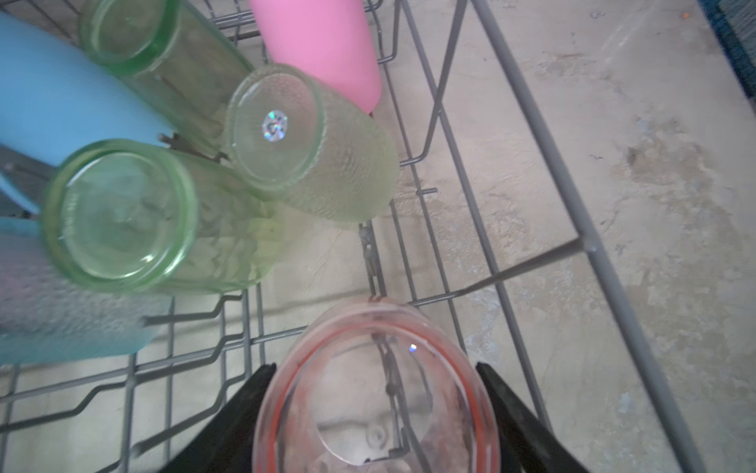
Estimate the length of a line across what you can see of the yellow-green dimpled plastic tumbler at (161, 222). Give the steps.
True size ≈ 5.8 cm
Opposite edges: (161, 147), (161, 290)
Size in the image = 290 − 147 = 143 px
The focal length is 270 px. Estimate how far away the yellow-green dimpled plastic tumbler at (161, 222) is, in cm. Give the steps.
Distance from the camera = focal length × true size / size in the image = 270 × 5.8 / 143 = 11.0 cm
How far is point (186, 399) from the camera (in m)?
0.214
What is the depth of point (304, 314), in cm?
23.1
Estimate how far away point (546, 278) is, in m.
0.237
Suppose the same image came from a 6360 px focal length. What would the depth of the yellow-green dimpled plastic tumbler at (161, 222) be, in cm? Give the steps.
Distance from the camera = focal length × true size / size in the image = 6360 × 5.8 / 143 = 258.0 cm
